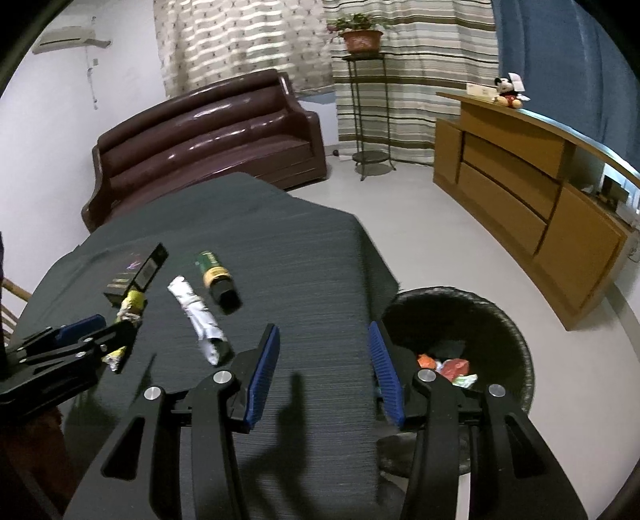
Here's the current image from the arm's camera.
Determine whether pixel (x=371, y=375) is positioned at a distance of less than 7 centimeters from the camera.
no
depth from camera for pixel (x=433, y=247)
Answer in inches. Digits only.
42.4
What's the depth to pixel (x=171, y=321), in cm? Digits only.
18.3
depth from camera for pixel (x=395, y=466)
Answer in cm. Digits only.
16.6
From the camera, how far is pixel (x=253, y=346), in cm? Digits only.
15.9
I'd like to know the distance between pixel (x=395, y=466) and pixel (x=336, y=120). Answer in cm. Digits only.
235.1
